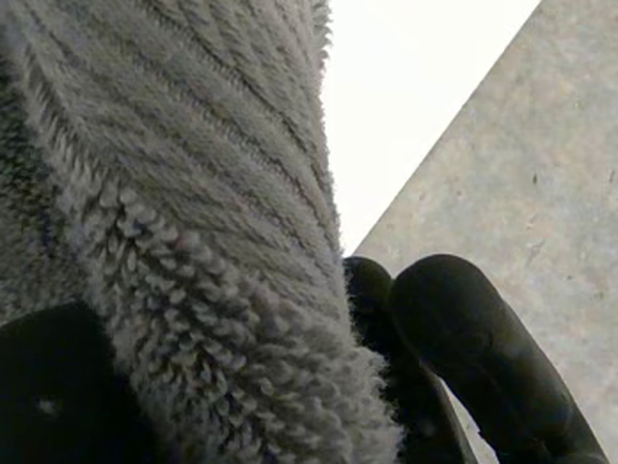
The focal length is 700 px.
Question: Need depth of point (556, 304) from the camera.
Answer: 0.675 m

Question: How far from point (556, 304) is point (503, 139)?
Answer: 0.166 m

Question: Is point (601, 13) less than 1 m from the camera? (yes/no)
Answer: yes

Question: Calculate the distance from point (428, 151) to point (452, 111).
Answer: 0.049 m

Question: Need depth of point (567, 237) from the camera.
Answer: 0.672 m

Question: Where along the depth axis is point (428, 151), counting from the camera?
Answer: 0.719 m

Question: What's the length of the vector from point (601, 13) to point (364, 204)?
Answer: 0.275 m

